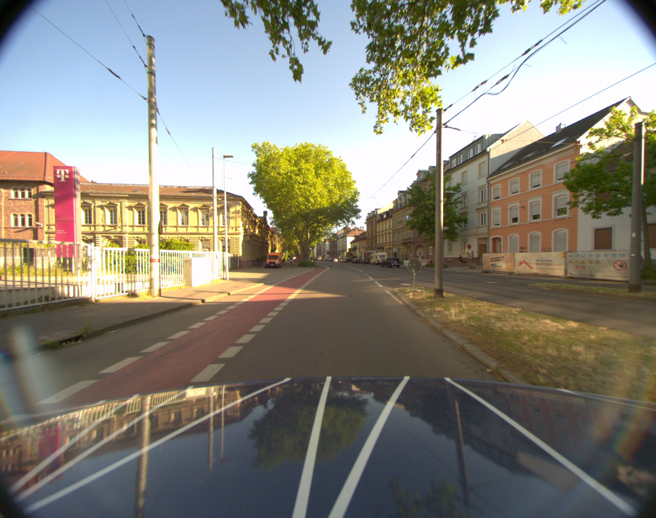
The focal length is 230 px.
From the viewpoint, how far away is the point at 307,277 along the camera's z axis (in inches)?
769

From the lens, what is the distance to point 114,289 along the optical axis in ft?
29.7

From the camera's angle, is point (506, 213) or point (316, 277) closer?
point (316, 277)

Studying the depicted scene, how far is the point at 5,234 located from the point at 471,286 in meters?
52.0

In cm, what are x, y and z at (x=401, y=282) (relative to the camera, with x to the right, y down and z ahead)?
(493, 142, 1568)

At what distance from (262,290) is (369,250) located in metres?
62.1

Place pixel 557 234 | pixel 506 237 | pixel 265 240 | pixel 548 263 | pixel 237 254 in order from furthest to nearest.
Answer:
pixel 265 240
pixel 237 254
pixel 506 237
pixel 557 234
pixel 548 263

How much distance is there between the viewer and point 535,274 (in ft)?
60.4

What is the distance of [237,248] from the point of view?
33.2m

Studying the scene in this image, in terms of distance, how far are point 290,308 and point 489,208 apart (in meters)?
32.1

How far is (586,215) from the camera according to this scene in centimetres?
1696

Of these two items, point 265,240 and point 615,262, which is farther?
point 265,240

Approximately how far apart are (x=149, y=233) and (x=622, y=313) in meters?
41.9

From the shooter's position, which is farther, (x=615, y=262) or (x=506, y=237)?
(x=506, y=237)

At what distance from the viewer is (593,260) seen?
49.0 ft

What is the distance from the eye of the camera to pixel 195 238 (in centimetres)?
3236

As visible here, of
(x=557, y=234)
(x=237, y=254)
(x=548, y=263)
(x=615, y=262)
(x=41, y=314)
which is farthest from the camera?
(x=237, y=254)

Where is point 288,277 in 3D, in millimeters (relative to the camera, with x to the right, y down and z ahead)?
(-3621, 1397, 20633)

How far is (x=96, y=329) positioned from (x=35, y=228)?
133 feet

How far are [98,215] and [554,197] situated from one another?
53.1 meters

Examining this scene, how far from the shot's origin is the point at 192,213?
32.7 m

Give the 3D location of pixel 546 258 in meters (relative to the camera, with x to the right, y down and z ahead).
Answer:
(16.63, -0.24, 17.68)

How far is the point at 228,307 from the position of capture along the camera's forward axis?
27.6 feet
